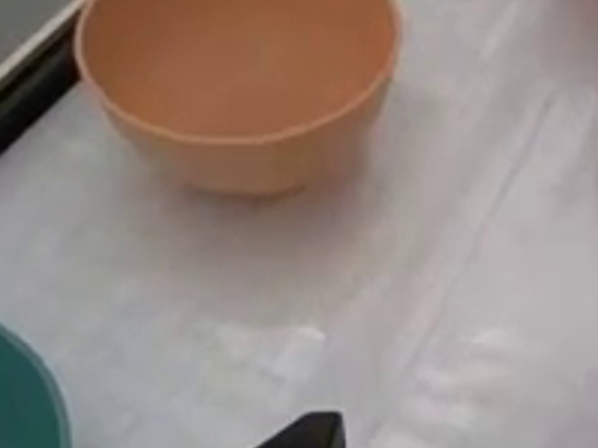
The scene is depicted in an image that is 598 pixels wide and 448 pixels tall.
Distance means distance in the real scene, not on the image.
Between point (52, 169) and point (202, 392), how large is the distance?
0.520 feet

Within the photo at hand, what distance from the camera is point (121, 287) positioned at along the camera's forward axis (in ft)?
1.566

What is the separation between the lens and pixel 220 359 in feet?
1.468

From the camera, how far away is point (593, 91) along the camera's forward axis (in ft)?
1.800

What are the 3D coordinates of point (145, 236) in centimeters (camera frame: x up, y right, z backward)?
(-0.7, -7.3, -49.6)

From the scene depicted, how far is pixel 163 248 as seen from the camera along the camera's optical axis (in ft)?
1.611

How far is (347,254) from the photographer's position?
0.482 metres

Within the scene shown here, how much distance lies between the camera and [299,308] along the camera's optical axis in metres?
0.464

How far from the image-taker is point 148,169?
0.525 m

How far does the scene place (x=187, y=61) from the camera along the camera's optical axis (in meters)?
0.533

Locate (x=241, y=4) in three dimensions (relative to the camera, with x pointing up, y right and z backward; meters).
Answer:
(0.116, -0.028, -0.540)

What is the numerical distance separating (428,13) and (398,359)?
0.249m

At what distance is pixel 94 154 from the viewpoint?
21.03 inches

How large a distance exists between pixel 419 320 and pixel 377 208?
2.83 inches

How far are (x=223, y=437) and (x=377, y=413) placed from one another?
0.066 meters

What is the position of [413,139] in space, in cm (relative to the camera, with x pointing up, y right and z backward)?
(4.5, 6.3, -53.1)

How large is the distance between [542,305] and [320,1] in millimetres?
202

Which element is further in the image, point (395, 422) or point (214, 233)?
point (214, 233)

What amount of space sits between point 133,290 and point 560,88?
0.861ft
